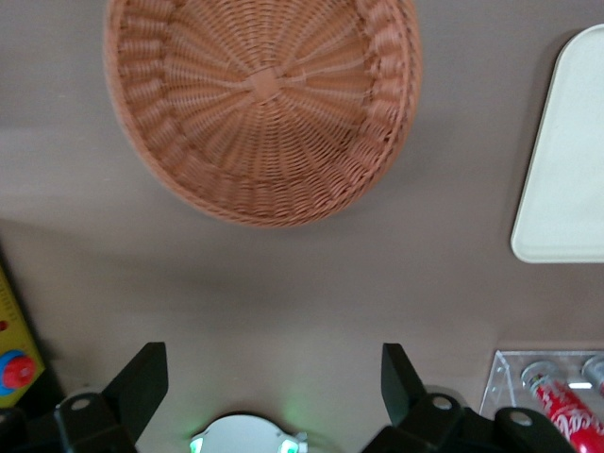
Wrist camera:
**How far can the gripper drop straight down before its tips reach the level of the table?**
The tips are 11.6in up.

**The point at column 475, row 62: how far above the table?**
Its height is 0.0in.

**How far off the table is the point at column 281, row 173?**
Its height is 0.6in.

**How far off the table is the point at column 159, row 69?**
It's 0.7in up.

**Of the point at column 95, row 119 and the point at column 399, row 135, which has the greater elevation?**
The point at column 399, row 135 is higher.

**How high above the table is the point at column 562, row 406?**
Its height is 2.9in.

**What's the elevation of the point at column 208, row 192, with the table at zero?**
Its height is 1.5in.

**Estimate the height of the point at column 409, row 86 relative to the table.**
It's 2.3in up.

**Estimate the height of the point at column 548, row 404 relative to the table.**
It's 2.4in up.

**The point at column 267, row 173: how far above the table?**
It's 0.6in up.

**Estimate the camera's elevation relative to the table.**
The camera is at 16.5in.

